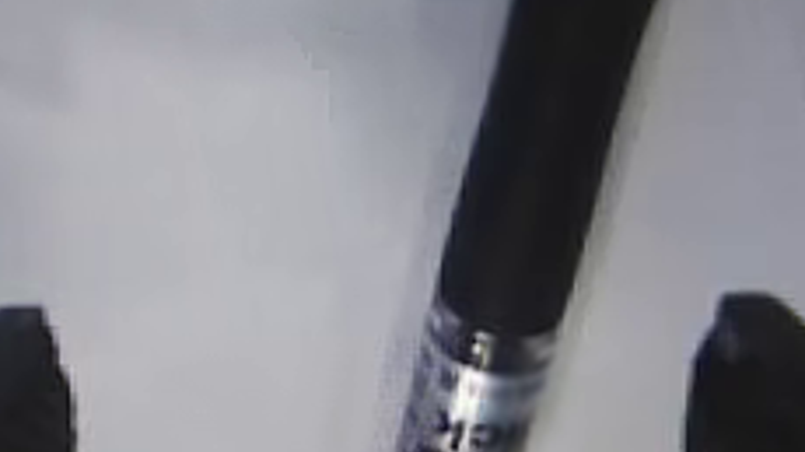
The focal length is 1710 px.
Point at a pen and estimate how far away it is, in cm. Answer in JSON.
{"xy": [523, 306], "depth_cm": 14.4}
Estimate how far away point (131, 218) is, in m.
0.164
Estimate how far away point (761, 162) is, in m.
0.146
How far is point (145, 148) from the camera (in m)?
0.161
